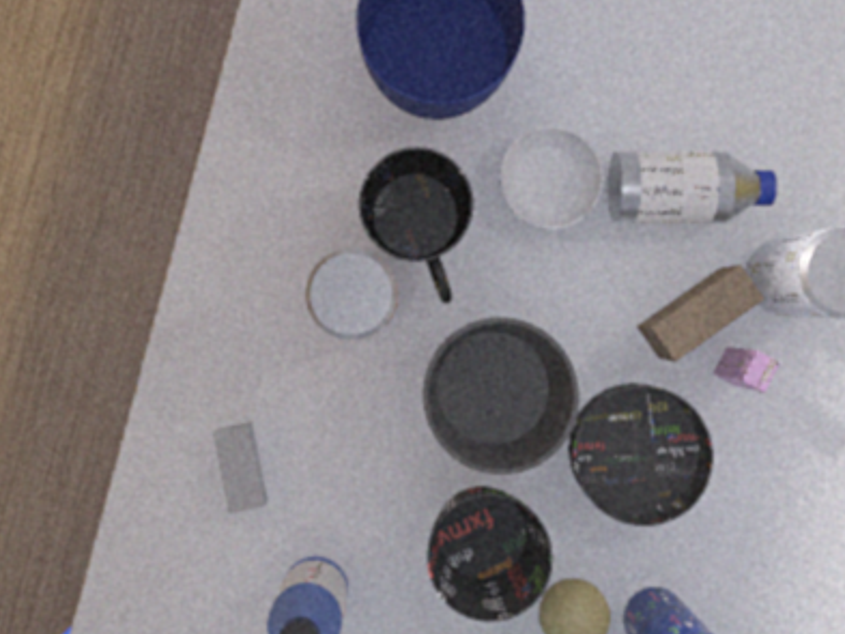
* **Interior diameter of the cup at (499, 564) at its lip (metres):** 0.090
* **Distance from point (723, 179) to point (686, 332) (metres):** 0.123
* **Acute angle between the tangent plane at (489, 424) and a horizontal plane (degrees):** 0
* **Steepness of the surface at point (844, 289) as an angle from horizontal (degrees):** 0
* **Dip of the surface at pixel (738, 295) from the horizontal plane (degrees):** 0
